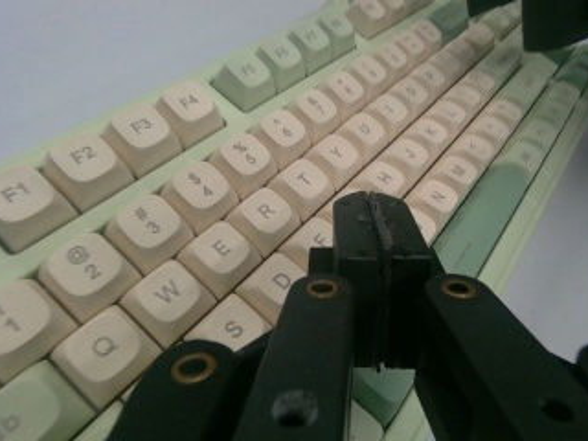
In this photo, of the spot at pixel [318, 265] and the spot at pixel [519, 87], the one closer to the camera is the spot at pixel [318, 265].
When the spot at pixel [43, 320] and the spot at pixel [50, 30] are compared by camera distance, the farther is the spot at pixel [50, 30].
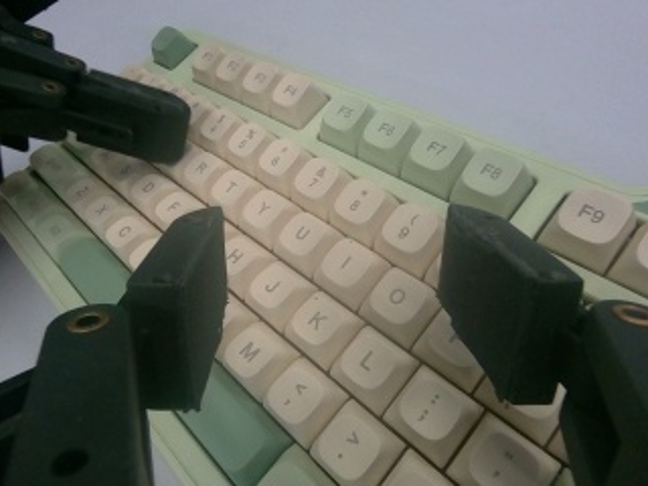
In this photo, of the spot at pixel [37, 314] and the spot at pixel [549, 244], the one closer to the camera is the spot at pixel [549, 244].
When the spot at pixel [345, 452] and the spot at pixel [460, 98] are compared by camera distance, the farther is the spot at pixel [460, 98].
